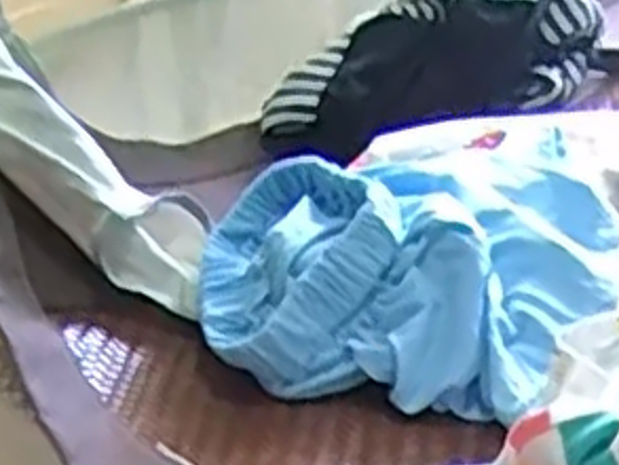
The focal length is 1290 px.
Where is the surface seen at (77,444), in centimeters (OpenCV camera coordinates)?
(-11.4, 10.4, 62.6)

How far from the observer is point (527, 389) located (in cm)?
65.3

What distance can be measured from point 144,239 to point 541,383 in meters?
0.248

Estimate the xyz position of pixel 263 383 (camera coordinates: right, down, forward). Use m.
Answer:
(-0.025, 0.081, 0.685)

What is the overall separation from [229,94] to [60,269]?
0.341 m

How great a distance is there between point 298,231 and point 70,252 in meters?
0.135

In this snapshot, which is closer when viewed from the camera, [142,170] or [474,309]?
[474,309]

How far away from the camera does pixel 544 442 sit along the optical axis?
1.820 ft

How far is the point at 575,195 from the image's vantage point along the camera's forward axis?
2.462ft

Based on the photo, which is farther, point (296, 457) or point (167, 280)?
point (167, 280)

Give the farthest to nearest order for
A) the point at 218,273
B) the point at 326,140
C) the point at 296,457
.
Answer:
the point at 326,140, the point at 218,273, the point at 296,457

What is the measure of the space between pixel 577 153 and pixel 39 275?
1.129ft

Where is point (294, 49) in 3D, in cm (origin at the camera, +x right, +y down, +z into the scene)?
(-1.2, -14.8, 104.2)

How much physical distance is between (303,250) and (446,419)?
0.389 ft

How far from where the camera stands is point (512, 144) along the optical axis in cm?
81.4

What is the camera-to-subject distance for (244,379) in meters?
0.715

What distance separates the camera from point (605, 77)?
1049 mm

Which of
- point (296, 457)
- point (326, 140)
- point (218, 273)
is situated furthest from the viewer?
point (326, 140)

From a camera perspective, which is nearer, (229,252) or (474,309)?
(474,309)

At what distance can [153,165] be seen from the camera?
0.964m

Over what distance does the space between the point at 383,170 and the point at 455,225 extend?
0.466 ft

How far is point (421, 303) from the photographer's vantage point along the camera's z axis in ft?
2.251

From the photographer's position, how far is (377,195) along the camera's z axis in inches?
29.20
